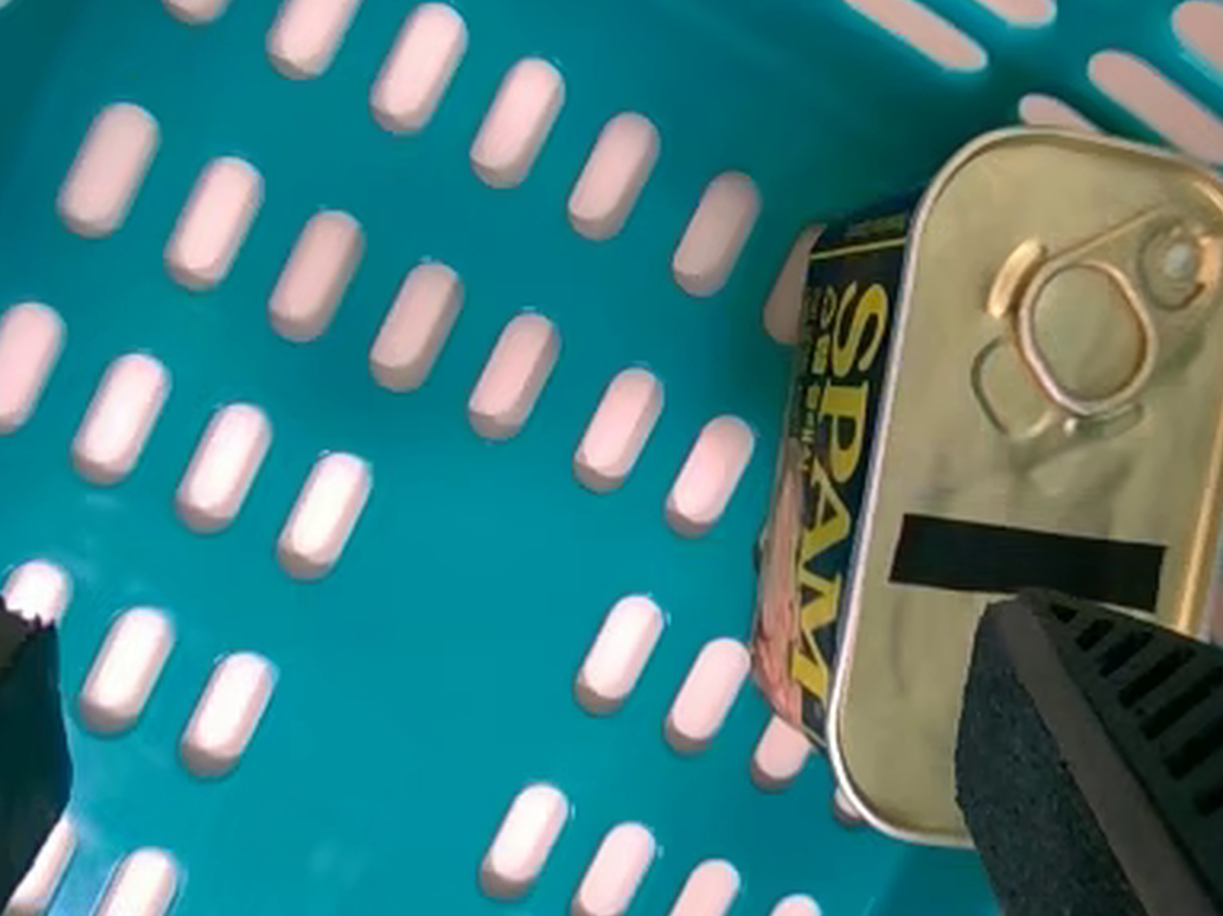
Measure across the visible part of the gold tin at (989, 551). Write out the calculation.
Physical size ≈ 10.2 cm
Endpoints: (931, 842), (1073, 132)
Apparent size = √((1073 - 931)² + (842 - 132)²) = 724 px
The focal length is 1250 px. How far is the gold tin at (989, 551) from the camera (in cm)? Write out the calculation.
Depth = focal length × physical size / apparent size = 1250 × 10.2 / 724 = 17.6 cm
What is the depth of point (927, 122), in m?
0.206
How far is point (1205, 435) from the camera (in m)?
0.180
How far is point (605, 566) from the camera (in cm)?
21.6
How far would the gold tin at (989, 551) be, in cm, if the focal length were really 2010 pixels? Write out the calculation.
Depth = focal length × physical size / apparent size = 2010 × 10.2 / 724 = 28.3 cm
